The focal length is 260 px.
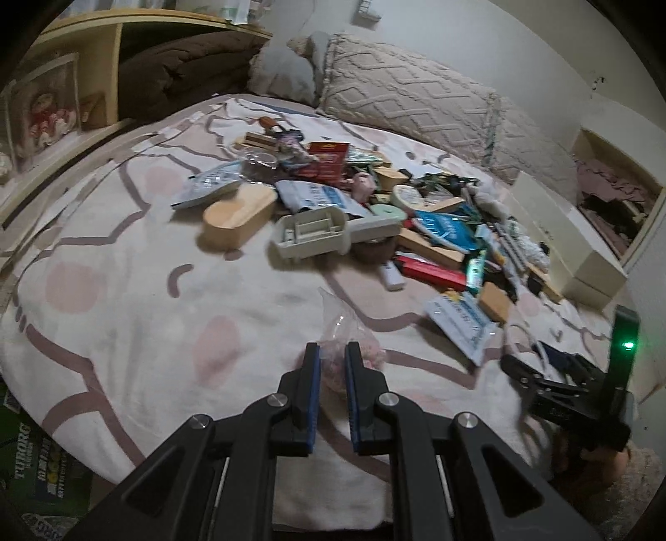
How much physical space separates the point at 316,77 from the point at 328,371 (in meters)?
0.980

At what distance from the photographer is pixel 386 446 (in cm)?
6.7

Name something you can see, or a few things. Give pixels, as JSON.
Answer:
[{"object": "green light", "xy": [628, 344]}]

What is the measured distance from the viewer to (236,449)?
2.16 inches

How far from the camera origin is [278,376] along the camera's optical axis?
0.465ft

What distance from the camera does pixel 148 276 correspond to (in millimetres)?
149

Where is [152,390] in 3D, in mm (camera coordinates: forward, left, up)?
(110, 101, -60)

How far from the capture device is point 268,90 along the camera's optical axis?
2.369ft

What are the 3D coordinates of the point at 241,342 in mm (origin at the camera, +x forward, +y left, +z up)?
(148, 54, -35)

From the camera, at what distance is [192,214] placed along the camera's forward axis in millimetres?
205

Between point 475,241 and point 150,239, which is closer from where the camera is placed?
point 150,239

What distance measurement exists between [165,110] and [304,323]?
611 mm

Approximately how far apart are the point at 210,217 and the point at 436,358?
0.207 meters

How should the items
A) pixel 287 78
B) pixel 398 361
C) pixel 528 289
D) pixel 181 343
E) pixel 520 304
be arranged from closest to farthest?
pixel 181 343 → pixel 398 361 → pixel 520 304 → pixel 528 289 → pixel 287 78

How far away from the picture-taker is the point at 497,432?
5.50 inches

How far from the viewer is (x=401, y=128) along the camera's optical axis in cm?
74.8

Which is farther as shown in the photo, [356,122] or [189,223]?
[356,122]

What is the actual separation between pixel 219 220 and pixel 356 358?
152 mm
